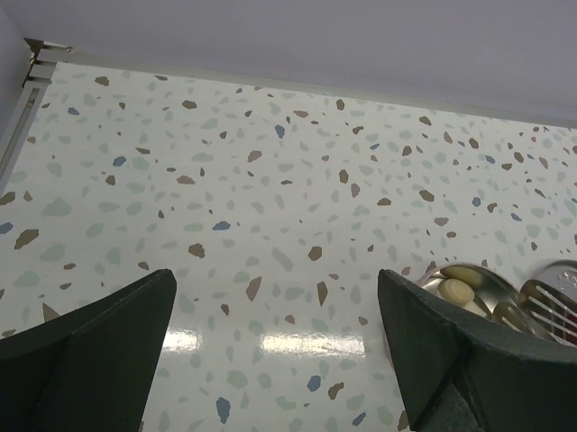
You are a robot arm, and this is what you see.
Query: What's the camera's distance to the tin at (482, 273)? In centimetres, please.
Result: 36.7 centimetres
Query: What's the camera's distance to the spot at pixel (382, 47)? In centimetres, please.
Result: 46.3 centimetres
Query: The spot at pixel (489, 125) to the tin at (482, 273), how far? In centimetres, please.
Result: 27.4 centimetres
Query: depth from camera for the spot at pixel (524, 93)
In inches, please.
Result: 20.8 inches
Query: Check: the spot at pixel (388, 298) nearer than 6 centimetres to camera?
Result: No
